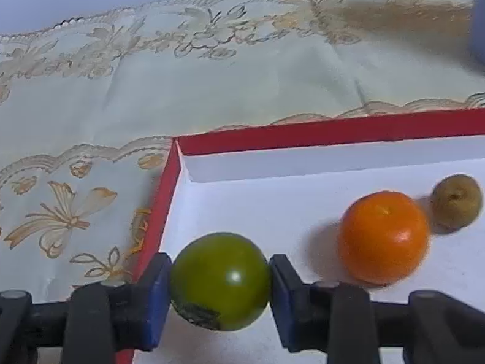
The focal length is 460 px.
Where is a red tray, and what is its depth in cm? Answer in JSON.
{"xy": [390, 127], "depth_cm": 25.8}
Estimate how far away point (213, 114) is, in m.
0.353
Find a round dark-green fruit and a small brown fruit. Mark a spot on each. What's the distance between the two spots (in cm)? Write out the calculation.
Round dark-green fruit: pixel (221, 278), depth ≈ 13.2 cm
Small brown fruit: pixel (455, 195), depth ≈ 21.1 cm
Difference in the image plane ≈ 12.0 cm
Depth difference = 21.1 - 13.2 = 7.9 cm
Total distance = √(difference in the image plane² + depth difference²) = √(12.0² + 7.9²) = 14.4 cm
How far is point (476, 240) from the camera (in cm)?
21.4
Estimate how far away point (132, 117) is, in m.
0.365
